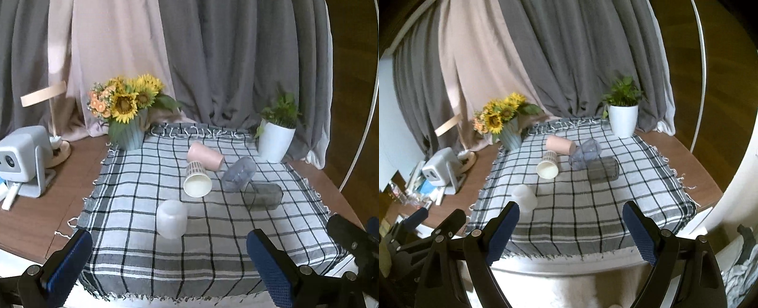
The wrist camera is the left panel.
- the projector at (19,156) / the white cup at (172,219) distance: 406 millimetres
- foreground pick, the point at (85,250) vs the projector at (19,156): the point at (85,250)
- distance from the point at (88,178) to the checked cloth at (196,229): 362 millimetres
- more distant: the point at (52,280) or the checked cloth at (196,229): the checked cloth at (196,229)
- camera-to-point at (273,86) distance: 677 millimetres
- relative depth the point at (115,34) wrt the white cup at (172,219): 215 millimetres
